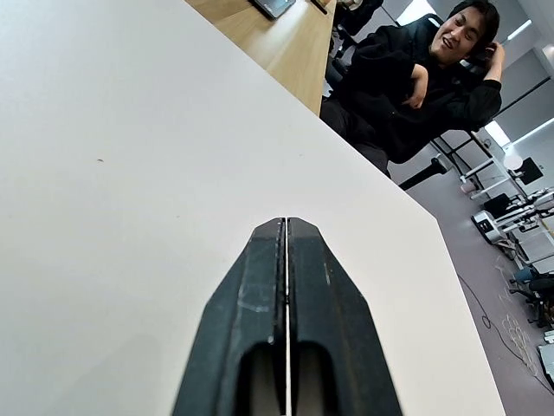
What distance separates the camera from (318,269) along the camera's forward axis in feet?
0.216

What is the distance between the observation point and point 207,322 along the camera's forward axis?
60mm

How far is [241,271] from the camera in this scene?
0.215ft

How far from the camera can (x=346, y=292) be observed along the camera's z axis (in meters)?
0.063

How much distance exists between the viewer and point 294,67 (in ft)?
1.525

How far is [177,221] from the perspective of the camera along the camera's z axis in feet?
0.514
